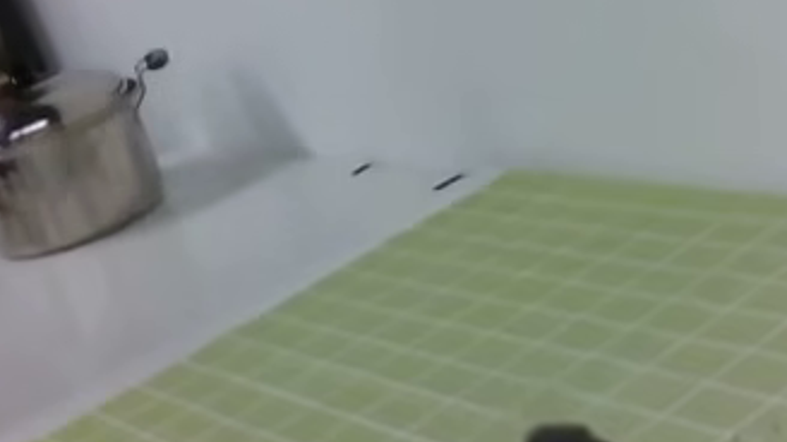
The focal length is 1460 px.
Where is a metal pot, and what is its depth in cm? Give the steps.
Location: (53, 162)
Edge pixels: (36, 81), (86, 239)
Size in pixels = sqrt((86 - 36)^2 + (239 - 81)^2) = 166 px
True size: about 17.4 cm
Distance from the camera = focal length * true size / size in pixels = 1460 * 17.4 / 166 = 153.0 cm
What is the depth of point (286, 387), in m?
0.980
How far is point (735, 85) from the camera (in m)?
1.051
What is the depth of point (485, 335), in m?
0.968
